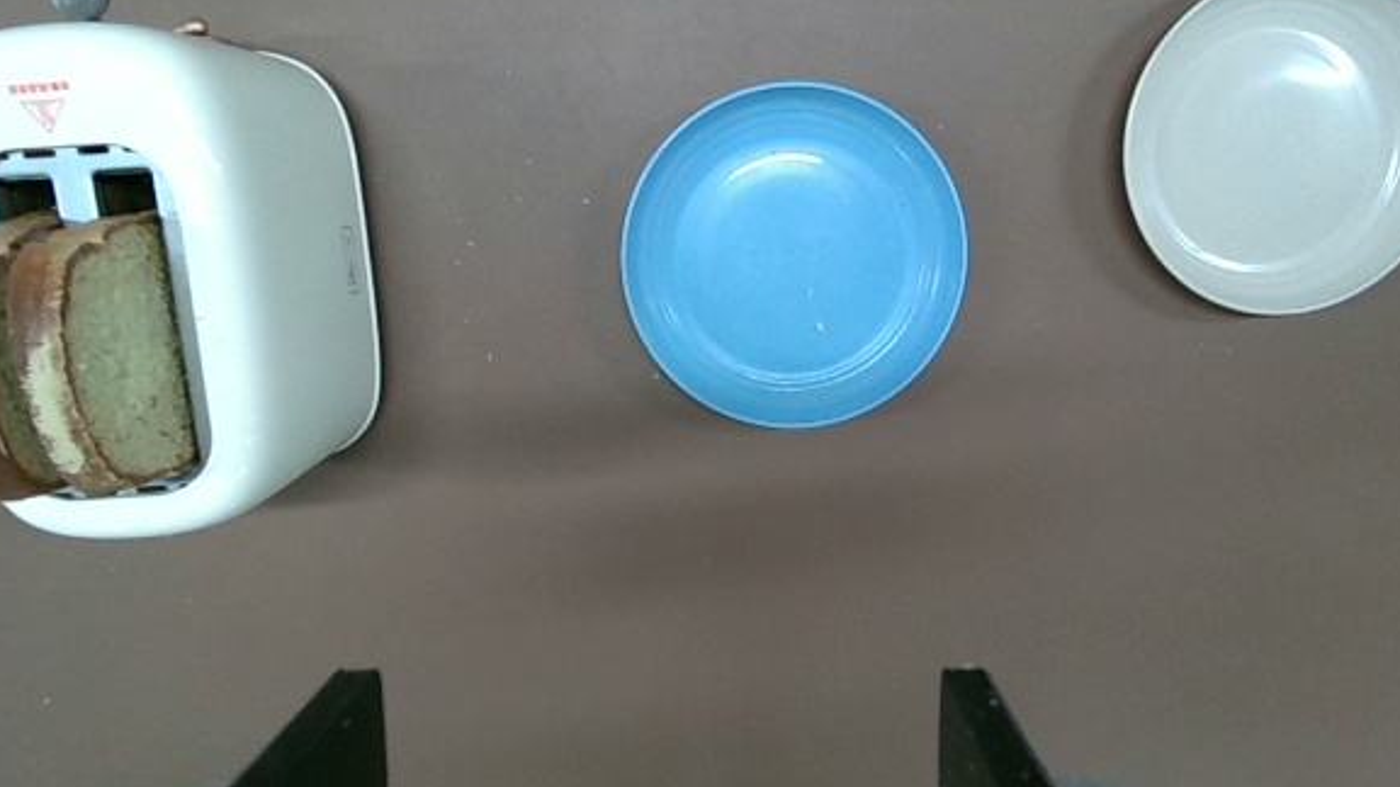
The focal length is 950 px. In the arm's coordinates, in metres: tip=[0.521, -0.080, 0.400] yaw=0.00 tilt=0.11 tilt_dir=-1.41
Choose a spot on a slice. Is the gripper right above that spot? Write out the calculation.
Slice: at (93, 324)
Going straight down, the gripper lands at: (695, 308)
Offset right in the image ≈ -0.227 m
Offset up in the image ≈ 0.033 m
Image right, in the arm's axes = (cos(yaw), sin(yaw)) = (cos(0.00), sin(0.00)) = (1.000, 0.000)
Image up, in the arm's axes = (-sin(yaw), cos(yaw)) = (0.000, 1.000)
Move = offset right × image right + offset up × image up = -0.227 × (1.000, 0.000) + 0.033 × (0.000, 1.000) = (-0.227, 0.033) m
Target = tip + move = (0.521, -0.080) + (-0.227, 0.033) = (0.294, -0.047) m
Length of the move = √((-0.227)² + 0.033²) = 0.229 m
Lined up (within 0.02 m)? 0.229 ≥ 0.02, so no
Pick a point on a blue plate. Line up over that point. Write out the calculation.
Blue plate: at (796, 224)
Going straight down, the gripper lands at: (695, 308)
Offset right in the image ≈ 0.060 m
Offset up in the image ≈ 0.048 m
Image right, in the arm's axes = (cos(yaw), sin(yaw)) = (cos(0.00), sin(0.00)) = (1.000, 0.000)
Image up, in the arm's axes = (-sin(yaw), cos(yaw)) = (0.000, 1.000)
Move = offset right × image right + offset up × image up = 0.060 × (1.000, 0.000) + 0.048 × (0.000, 1.000) = (0.060, 0.048) m
Target = tip + move = (0.521, -0.080) + (0.060, 0.048) = (0.581, -0.032) m
Length of the move = √(0.060² + 0.048²) = 0.077 m
Already lined up (within 0.02 m)? 0.077 ≥ 0.02, so no
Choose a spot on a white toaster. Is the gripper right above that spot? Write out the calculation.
White toaster: at (81, 117)
Going straight down, the gripper lands at: (695, 308)
Offset right in the image ≈ -0.247 m
Offset up in the image ≈ 0.113 m
Image right, in the arm's axes = (cos(yaw), sin(yaw)) = (cos(0.00), sin(0.00)) = (1.000, 0.000)
Image up, in the arm's axes = (-sin(yaw), cos(yaw)) = (0.000, 1.000)
Move = offset right × image right + offset up × image up = -0.247 × (1.000, 0.000) + 0.113 × (0.000, 1.000) = (-0.247, 0.113) m
Target = tip + move = (0.521, -0.080) + (-0.247, 0.113) = (0.274, 0.033) m
Length of the move = √((-0.247)² + 0.113²) = 0.272 m
Lined up (within 0.02 m)? 0.272 ≥ 0.02, so no
